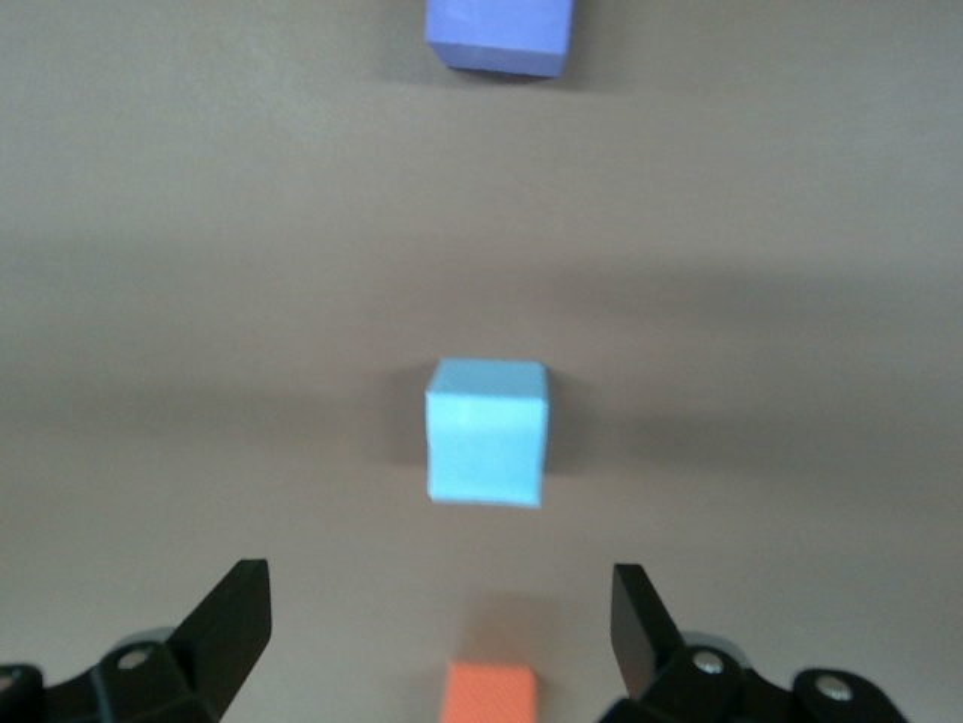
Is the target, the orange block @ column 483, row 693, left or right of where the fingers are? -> Right!
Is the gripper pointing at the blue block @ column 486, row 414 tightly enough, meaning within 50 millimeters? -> Yep
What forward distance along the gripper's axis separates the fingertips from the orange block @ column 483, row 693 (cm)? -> About 21.9 centimeters along the axis.
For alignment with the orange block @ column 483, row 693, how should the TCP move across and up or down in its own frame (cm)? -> Shift 1.2 centimeters to the right and 19.7 centimeters down.
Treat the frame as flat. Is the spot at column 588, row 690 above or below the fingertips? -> The spot at column 588, row 690 appears below the fingertips in the frame.
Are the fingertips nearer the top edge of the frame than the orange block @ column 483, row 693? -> Yep.
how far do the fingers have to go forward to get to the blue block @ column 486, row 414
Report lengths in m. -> About 0.140 meters along the axis.
